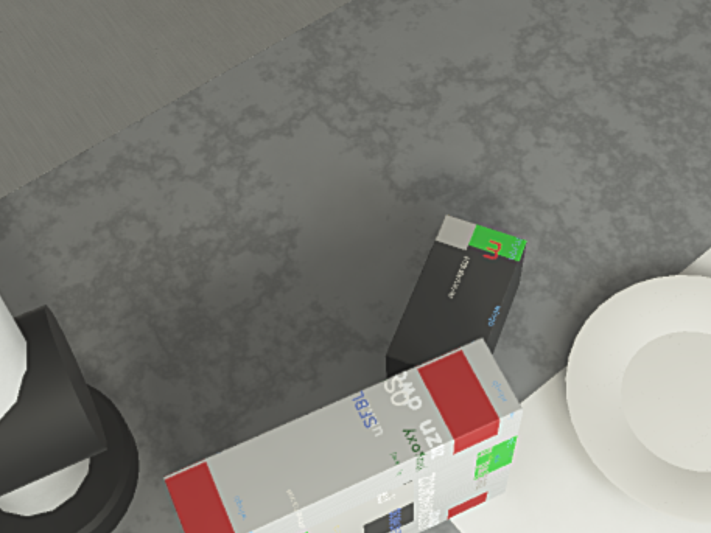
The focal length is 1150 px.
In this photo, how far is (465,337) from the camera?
2.616 feet

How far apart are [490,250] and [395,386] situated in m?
0.182

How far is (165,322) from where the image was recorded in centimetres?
89.1

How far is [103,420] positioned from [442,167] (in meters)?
0.342

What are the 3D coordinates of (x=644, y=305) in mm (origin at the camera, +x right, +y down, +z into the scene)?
(220, 30, 864)

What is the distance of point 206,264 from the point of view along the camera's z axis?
0.915 meters

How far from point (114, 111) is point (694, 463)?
62.55 inches

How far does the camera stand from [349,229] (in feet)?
3.035

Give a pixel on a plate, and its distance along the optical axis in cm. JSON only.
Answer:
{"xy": [702, 400], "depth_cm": 83.4}

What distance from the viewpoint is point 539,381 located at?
853 mm

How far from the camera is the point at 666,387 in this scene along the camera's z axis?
2.755ft

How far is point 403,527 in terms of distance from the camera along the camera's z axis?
77.2 centimetres

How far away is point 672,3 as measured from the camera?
1.026 meters

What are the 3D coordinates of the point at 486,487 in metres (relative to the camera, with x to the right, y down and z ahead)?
(0.089, 0.150, 0.778)

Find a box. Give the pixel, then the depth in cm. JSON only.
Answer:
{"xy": [349, 477], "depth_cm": 66.0}
